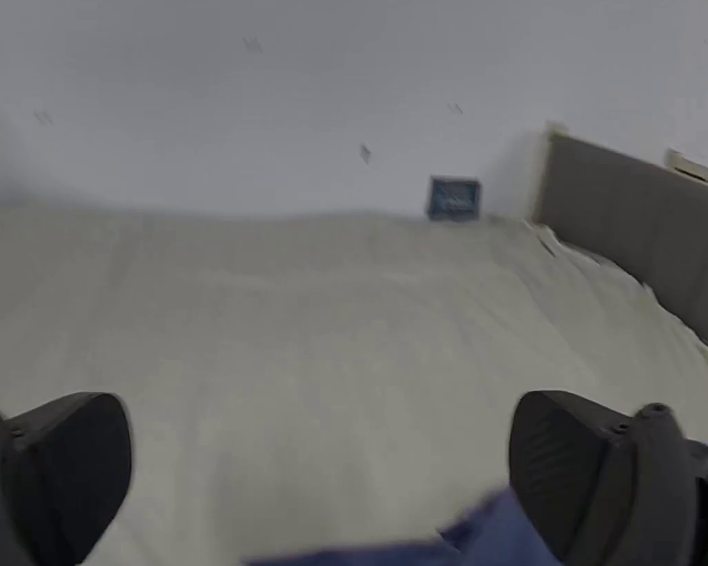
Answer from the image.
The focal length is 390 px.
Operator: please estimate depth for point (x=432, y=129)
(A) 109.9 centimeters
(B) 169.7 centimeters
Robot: A
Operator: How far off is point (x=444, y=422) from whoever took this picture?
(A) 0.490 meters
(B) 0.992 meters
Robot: A
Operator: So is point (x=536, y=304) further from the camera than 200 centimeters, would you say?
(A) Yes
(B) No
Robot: B
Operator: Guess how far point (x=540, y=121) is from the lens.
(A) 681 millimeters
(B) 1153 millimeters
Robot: B
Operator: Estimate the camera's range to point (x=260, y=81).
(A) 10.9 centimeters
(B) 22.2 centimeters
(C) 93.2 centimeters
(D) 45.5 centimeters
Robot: C
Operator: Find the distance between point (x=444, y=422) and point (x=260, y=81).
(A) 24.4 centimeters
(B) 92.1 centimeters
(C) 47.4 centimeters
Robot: B
